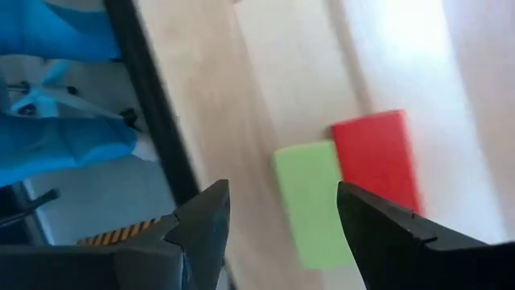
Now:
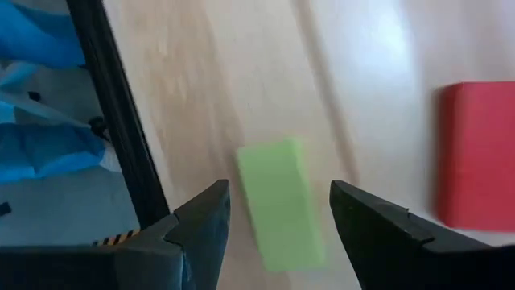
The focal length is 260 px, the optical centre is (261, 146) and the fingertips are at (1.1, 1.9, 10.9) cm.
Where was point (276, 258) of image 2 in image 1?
[311, 257]
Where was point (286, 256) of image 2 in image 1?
[322, 256]
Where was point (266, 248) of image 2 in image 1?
[302, 246]
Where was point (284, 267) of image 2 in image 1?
[318, 265]
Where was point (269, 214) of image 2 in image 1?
[306, 216]
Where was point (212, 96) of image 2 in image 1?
[247, 102]
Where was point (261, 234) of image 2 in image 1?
[297, 232]
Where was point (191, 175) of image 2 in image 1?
[227, 175]
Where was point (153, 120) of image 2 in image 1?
[190, 124]
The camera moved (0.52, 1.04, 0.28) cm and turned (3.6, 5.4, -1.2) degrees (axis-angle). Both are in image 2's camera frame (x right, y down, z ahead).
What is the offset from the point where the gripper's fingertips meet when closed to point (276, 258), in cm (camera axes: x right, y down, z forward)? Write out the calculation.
Same point in image 1: (311, 257)
Lens distortion: small
Corrected for the turn = (311, 257) rotated by (-3.6, -5.4, 1.2) degrees = (285, 276)
Shift in y = 276 − 258 = 18 px
Pixels from centre = 276 − 146 = 130 px
Depth = (focal length × move down − pixels from centre × move ahead) / shift = (260 × 1.04 − 130 × 0.28) / 18 = (270.4 − 36.4) / 18 = 234 / 18 = 13.0 cm
Right of the camera = (x − centre x) × depth / focal length = (276 − 261) × 13.0 / 260 = 0.8 cm
Down from the camera = (y − centre y) × depth / focal length = (258 − 146) × 13.0 / 260 = 5.6 cm
Offset = (right, down, depth) − fingertips = (0.8, 5.6, 13.0) − (1.1, 1.9, 10.9) = (-0.3, 3.7, 2.1) cm
Between the fingers? no
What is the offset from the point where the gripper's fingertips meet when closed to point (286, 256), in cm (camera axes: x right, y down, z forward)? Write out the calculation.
Same point in image 1: (322, 256)
Lens distortion: small
Corrected for the turn = (322, 256) rotated by (-3.6, -5.4, 1.2) degrees = (296, 275)
Shift in y = 275 − 256 = 19 px
Pixels from centre = 275 − 146 = 129 px
Depth = (focal length × move down − pixels from centre × move ahead) / shift = (260 × 1.04 − 129 × 0.28) / 19 = (270.4 − 36.12) / 19 = 234.28 / 19 = 12.3 cm
Right of the camera = (x − centre x) × depth / focal length = (286 − 261) × 12.3 / 260 = 1.2 cm
Down from the camera = (y − centre y) × depth / focal length = (256 − 146) × 12.3 / 260 = 5.2 cm
Offset = (right, down, depth) − fingertips = (1.2, 5.2, 12.3) − (1.1, 1.9, 10.9) = (0.1, 3.3, 1.4) cm
Between the fingers? no
